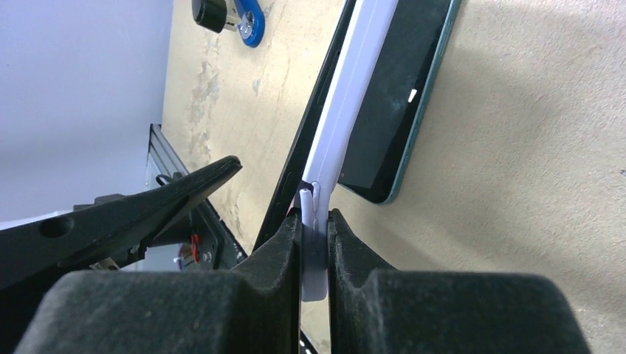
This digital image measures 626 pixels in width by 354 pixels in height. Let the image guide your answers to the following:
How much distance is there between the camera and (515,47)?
0.149 metres

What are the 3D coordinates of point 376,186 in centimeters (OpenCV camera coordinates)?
(3.6, 0.3, 20.4)

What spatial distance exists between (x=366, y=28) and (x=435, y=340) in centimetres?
9.3

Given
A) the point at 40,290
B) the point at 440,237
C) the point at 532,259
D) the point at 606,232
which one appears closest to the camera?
the point at 40,290

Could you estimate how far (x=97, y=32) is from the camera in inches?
20.61

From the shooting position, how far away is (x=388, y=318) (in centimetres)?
3.5

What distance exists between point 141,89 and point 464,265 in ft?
2.088

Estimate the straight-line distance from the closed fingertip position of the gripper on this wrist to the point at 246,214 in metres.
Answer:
0.228

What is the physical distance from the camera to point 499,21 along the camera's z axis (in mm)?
154

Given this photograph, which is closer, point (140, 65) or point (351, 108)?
point (351, 108)

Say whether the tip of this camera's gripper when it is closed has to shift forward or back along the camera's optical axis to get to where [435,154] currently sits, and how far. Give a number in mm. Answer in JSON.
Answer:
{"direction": "forward", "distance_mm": 33}

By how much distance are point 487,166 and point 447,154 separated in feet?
0.073

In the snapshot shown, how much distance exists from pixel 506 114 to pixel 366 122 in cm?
8.2

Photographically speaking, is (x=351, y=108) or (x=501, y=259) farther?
(x=501, y=259)

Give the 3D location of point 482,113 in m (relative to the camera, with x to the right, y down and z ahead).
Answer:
(0.083, -0.035, 0.162)

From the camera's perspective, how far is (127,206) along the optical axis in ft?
0.417

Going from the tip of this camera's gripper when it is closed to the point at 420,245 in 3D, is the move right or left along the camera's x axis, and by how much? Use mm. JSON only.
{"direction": "right", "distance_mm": 63}

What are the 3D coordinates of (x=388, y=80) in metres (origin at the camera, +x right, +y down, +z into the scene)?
(0.043, -0.063, 0.196)

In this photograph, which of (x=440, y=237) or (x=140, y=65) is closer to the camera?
(x=440, y=237)

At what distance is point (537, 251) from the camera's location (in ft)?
0.478

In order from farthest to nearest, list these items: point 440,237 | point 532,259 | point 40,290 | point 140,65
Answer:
point 140,65
point 440,237
point 532,259
point 40,290

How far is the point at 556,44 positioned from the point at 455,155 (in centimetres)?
6.5

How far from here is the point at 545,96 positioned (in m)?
0.141

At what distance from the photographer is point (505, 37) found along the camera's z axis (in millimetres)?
152

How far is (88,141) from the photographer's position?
0.595 metres

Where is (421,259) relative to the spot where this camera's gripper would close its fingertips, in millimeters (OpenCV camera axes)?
(63, 31, 43)

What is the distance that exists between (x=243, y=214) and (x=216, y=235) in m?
0.064
